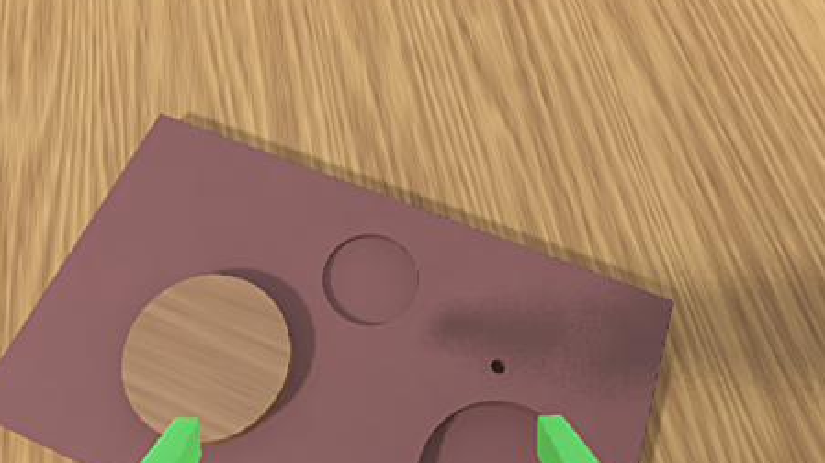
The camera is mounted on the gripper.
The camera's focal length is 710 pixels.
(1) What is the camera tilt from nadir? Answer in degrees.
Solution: About 24°.
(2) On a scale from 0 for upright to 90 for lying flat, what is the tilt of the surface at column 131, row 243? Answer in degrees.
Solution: About 90°.
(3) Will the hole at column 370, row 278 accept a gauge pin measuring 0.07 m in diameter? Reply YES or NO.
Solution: NO.
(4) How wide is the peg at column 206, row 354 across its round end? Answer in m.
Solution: About 0.05 m.
